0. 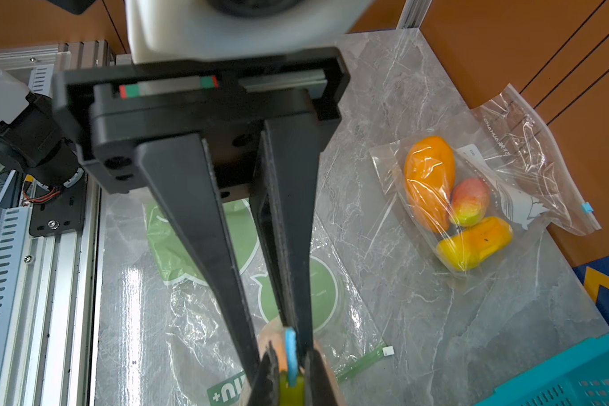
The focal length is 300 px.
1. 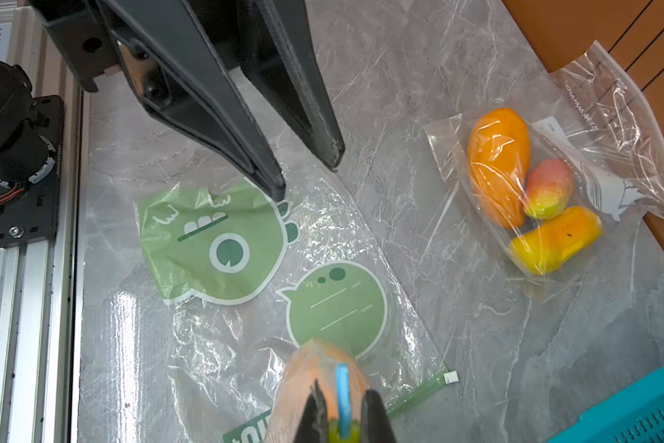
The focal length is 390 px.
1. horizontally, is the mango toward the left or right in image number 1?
right
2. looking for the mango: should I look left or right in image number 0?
right
